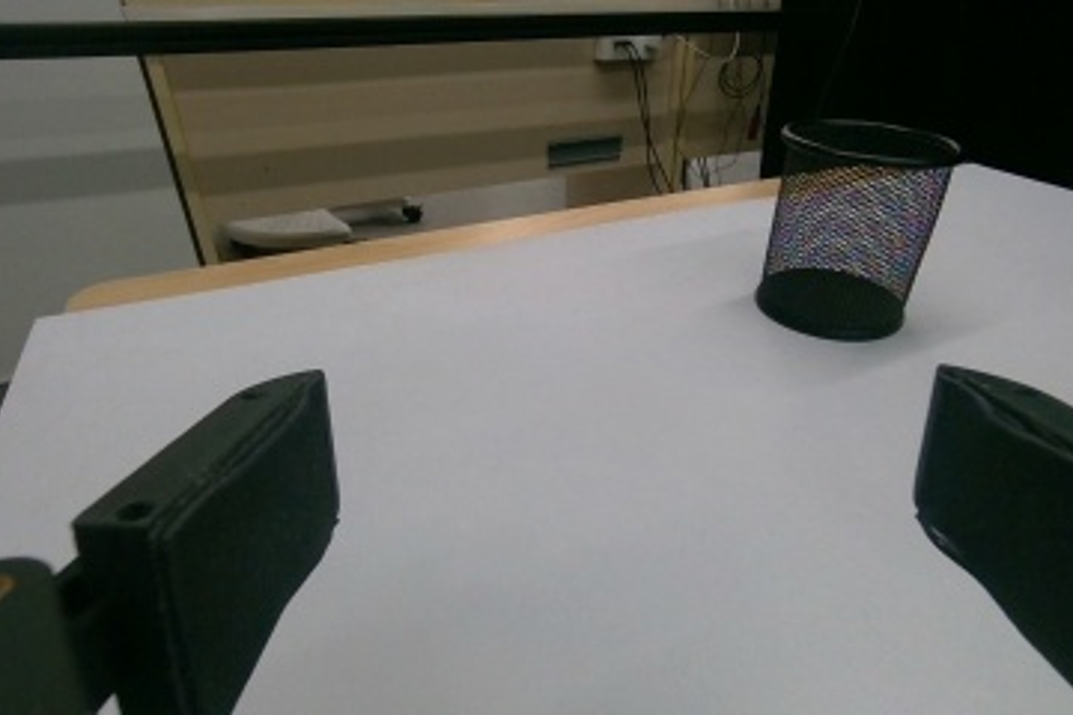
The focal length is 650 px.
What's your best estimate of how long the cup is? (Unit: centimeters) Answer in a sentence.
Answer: It comes to about 12.5 cm.
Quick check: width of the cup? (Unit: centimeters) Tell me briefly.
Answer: Around 7.6 cm, I'd say.
